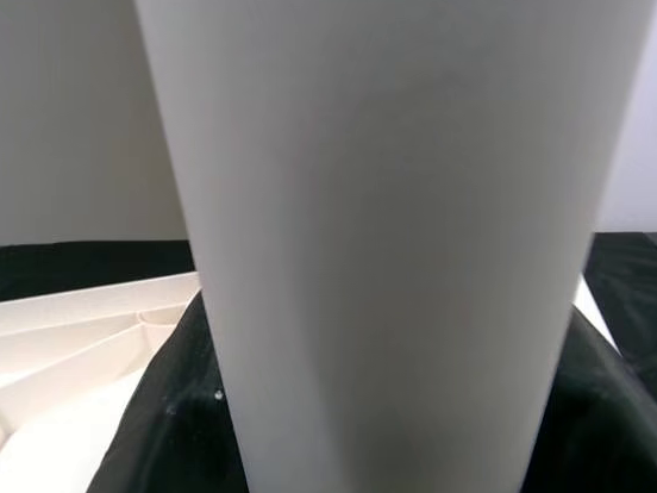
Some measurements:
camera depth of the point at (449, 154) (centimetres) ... 4.6
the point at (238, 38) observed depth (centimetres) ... 4.3
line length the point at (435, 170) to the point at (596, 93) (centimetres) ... 1.8
